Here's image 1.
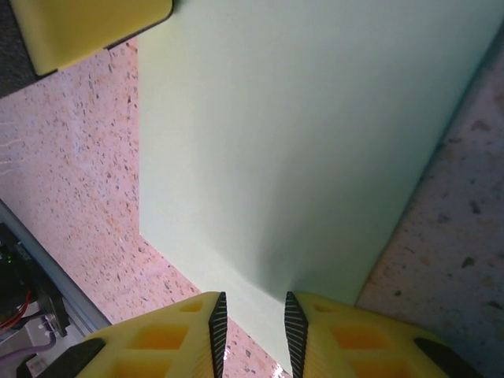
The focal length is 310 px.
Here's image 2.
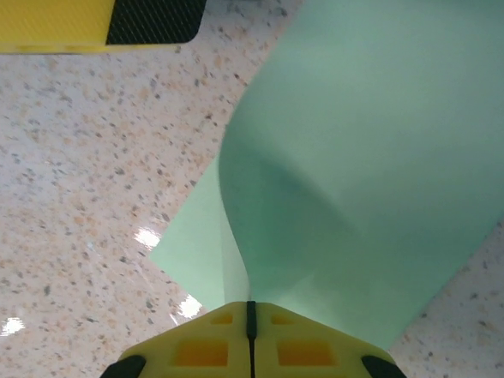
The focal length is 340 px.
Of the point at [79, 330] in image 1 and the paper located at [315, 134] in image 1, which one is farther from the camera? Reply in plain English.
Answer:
That would be the point at [79, 330] in image 1.
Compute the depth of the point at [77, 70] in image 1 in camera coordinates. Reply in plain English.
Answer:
Maybe 137 mm.
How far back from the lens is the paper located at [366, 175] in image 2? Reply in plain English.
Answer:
Roughly 121 mm from the viewpoint.
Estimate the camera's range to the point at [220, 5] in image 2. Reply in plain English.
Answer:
Roughly 137 mm from the viewpoint.
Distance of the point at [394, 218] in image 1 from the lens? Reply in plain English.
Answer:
Roughly 64 mm from the viewpoint.
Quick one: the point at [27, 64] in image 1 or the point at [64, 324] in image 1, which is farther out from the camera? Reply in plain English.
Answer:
Looks like the point at [64, 324] in image 1.
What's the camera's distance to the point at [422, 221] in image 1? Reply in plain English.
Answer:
The camera is 61 mm from the point at [422, 221] in image 1.
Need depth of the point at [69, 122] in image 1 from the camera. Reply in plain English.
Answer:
161 mm from the camera.
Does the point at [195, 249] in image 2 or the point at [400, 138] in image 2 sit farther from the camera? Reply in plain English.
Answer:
The point at [195, 249] in image 2 is the more distant one.
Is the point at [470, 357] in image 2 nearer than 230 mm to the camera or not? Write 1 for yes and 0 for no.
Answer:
1
